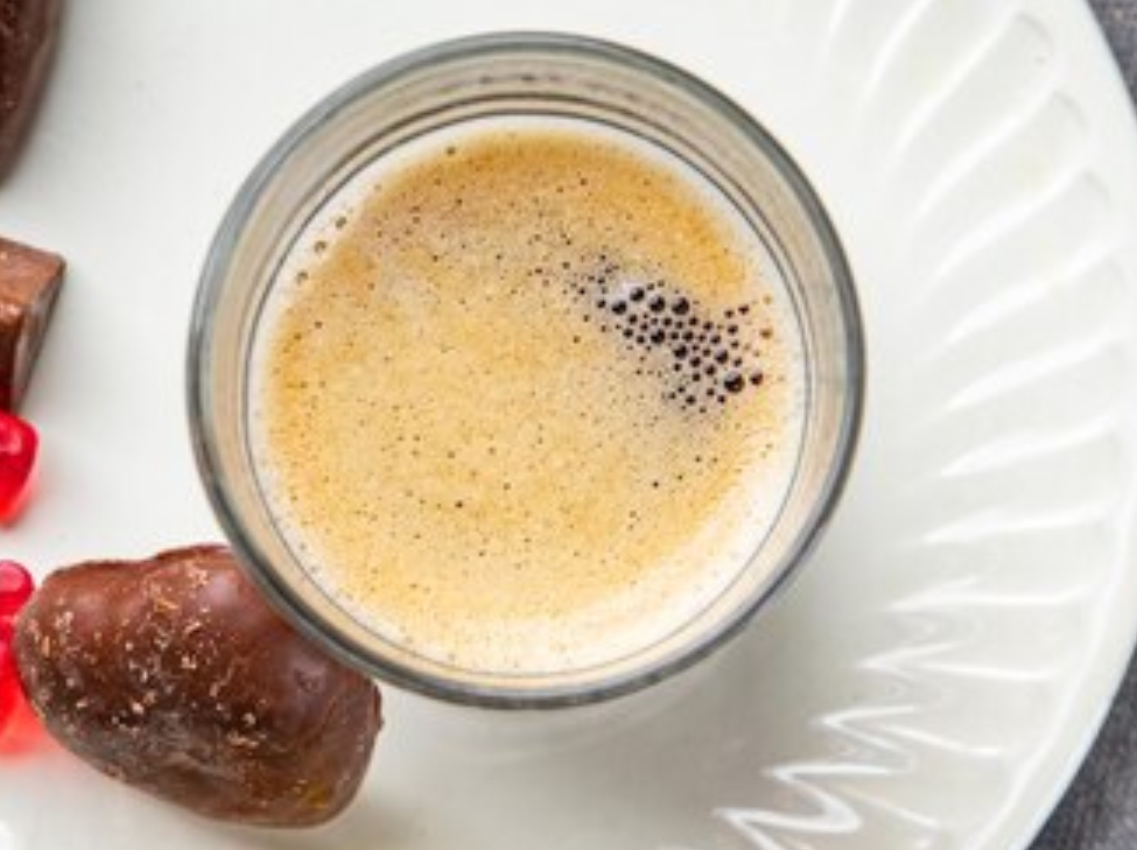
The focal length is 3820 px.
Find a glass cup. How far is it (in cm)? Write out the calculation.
Location: (470, 99)
Opposite edges: (190, 400), (841, 253)
Size in the image = sqrt((841 - 190)^2 + (400 - 253)^2) = 667 px
Actual size ≈ 7.4 cm
Distance = focal length * actual size / size in the image = 3820 * 7.4 / 667 = 42.4 cm
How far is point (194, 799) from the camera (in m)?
0.43
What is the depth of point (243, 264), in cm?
41.7
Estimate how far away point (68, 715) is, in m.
0.42
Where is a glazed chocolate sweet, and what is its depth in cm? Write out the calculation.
Location: (194, 690)
Opposite edges: (29, 606), (362, 771)
Size in the image = sqrt((362 - 29)^2 + (771 - 606)^2) = 372 px
Actual size ≈ 4.1 cm
Distance = focal length * actual size / size in the image = 3820 * 4.1 / 372 = 42.1 cm
